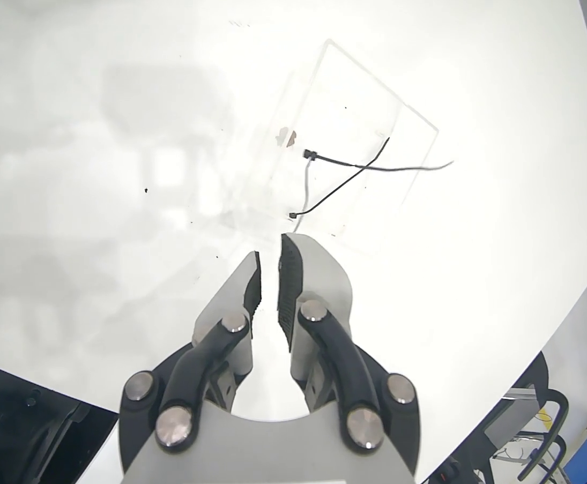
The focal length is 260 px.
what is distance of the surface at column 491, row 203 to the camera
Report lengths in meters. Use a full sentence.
The camera sees the surface at column 491, row 203 at a depth of 0.288 meters.
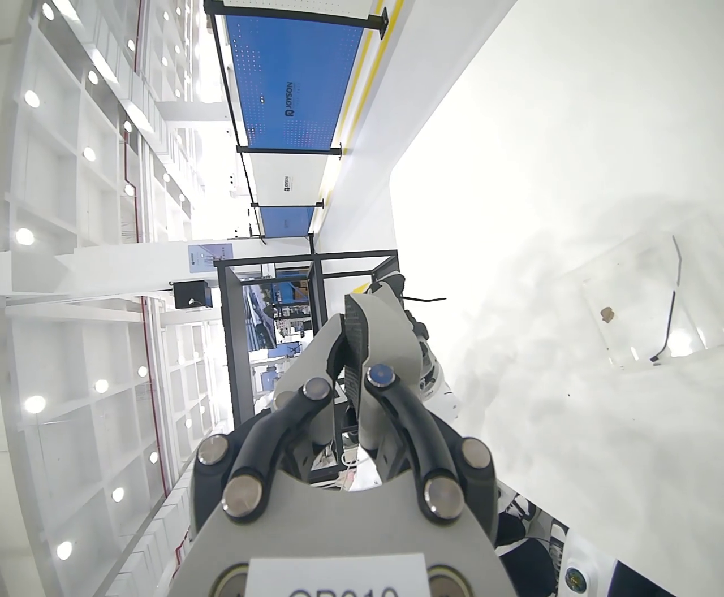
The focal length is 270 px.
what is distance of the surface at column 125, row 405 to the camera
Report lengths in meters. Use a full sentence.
The camera sees the surface at column 125, row 405 at a depth of 3.228 meters.
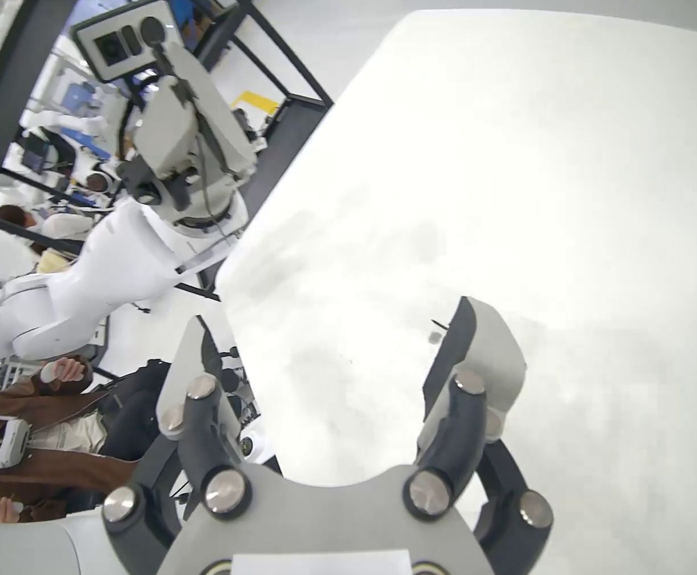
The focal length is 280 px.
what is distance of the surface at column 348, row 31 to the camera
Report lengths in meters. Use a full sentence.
The camera sees the surface at column 348, row 31 at a depth of 1.713 meters.
